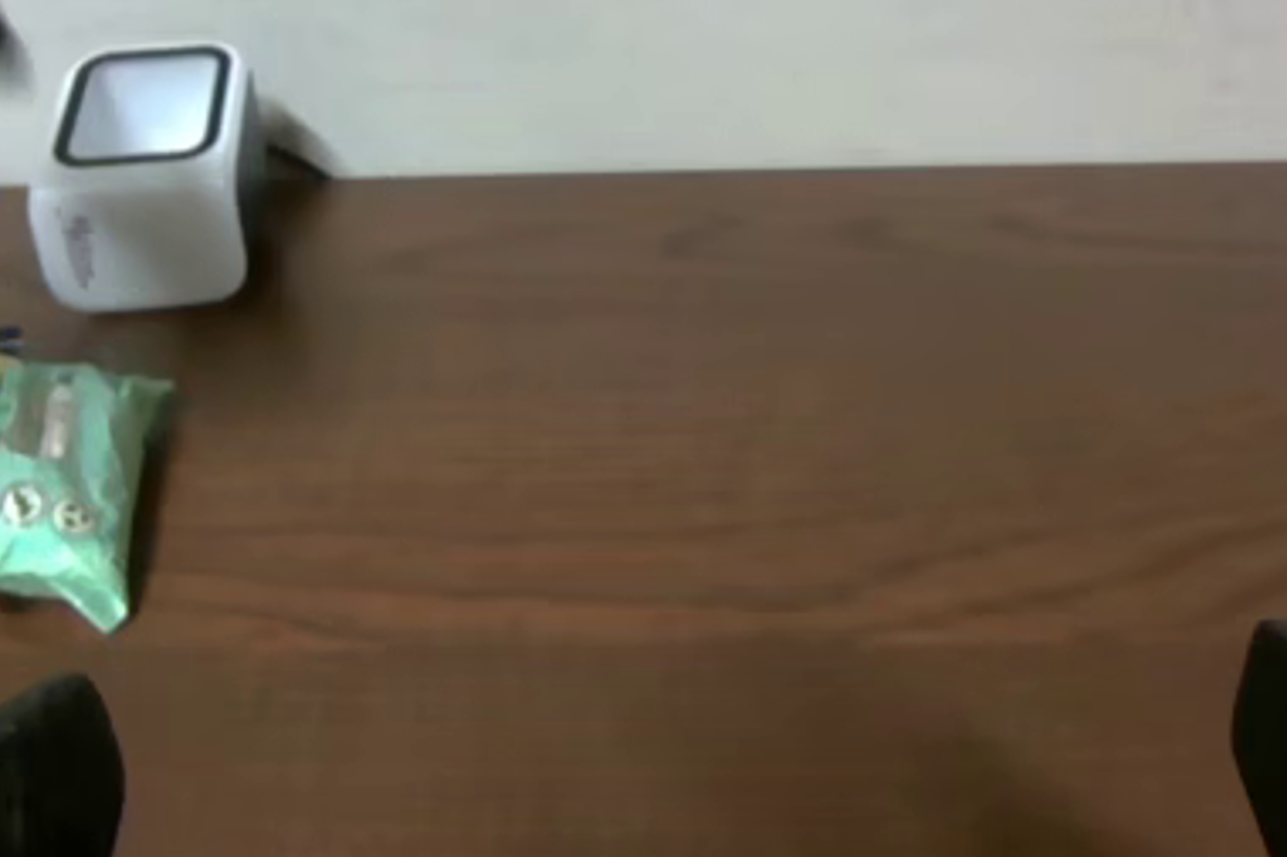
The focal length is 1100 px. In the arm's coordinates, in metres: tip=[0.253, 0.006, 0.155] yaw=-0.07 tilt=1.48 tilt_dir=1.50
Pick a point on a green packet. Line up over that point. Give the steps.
Green packet: pixel (28, 536)
Going straight down, the gripper lands: below the picture
Offset right in the picture: about -0.187 m
Offset up in the picture: about 0.189 m
Picture right, in the arm's axes = (cos(yaw), sin(yaw)) = (cos(-0.07), sin(-0.07)) = (0.998, -0.070)
Picture up, in the arm's axes = (-sin(yaw), cos(yaw)) = (0.070, 0.998)
Move = offset right * picture right + offset up * picture up = -0.187 * (0.998, -0.070) + 0.189 * (0.070, 0.998) = (-0.173, 0.202) m
New position = tip + move = (0.253, 0.006) + (-0.173, 0.202) = (0.080, 0.208) m
Length of the move = sqrt((-0.173)^2 + 0.202^2) = 0.266 m
Lined up before the move (within 0.02 m)? 0.266 >= 0.02, so no
